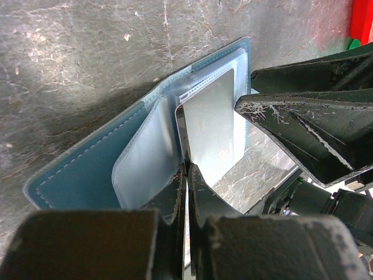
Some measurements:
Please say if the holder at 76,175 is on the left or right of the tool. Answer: left
